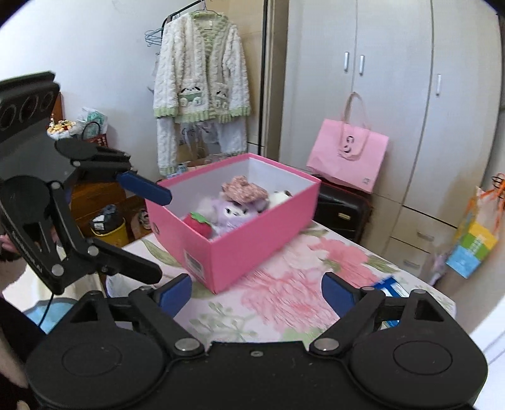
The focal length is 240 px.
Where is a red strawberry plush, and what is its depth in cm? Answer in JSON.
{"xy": [197, 222], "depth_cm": 43.8}
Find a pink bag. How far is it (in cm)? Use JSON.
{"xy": [347, 158], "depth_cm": 91.4}
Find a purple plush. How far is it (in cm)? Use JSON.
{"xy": [227, 211], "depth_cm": 44.5}
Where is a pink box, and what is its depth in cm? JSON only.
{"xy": [252, 249], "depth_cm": 36.8}
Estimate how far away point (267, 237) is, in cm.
38.6
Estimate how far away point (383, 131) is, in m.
0.87
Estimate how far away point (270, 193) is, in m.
0.56
